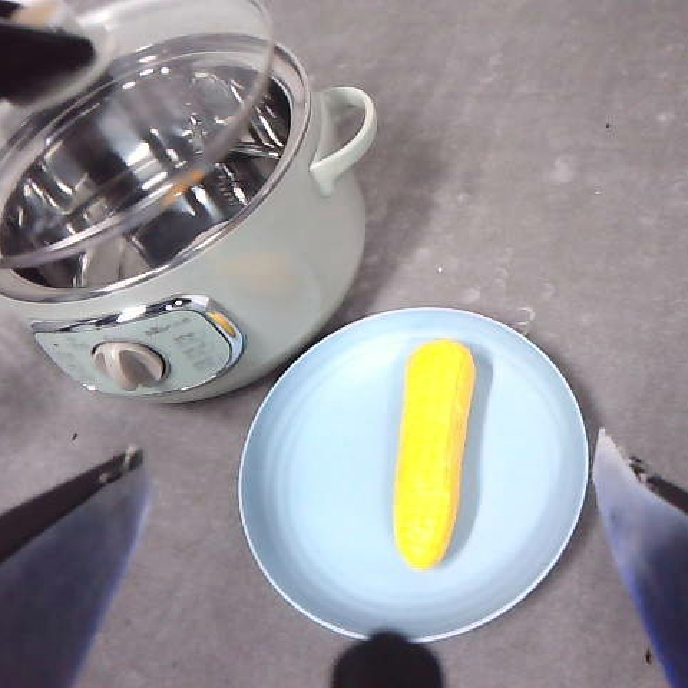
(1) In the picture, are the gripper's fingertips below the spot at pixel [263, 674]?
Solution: no
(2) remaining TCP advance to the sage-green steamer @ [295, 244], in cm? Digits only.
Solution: 26.0
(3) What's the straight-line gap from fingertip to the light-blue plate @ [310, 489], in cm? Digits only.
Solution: 26.5
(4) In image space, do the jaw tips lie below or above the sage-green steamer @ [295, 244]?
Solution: below
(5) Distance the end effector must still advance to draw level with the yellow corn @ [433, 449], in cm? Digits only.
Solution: 19.1
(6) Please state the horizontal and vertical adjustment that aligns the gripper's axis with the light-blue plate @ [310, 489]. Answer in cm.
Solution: left by 3.9 and down by 15.1
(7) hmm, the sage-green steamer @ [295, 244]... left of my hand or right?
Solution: left
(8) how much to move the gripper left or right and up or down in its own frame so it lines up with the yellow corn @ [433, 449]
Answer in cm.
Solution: right by 3.1 and down by 10.9
